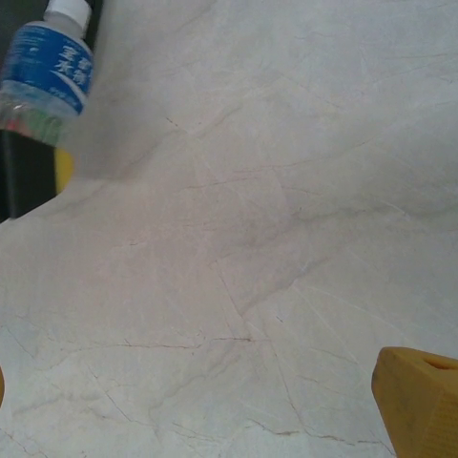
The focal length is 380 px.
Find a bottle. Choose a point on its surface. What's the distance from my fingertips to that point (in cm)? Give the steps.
Where the fingertips would meet: pixel (186, 371), depth: about 9.3 cm
Bottle: pixel (46, 75), depth: about 27.8 cm
Forward = object depth - fingertip depth = 27.8 - 9.3 = 18.5 cm
Right of the fingertips: about -10.2 cm
Down from the fingertips: about -15.0 cm
Distance = sqrt(forward^2 + right^2 + down^2) = sqrt(18.5^2 + (-10.2)^2 + (-15.0)^2) = 25.9 cm
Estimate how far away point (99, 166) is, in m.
0.368
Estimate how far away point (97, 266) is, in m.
0.326
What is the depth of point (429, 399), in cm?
7.4
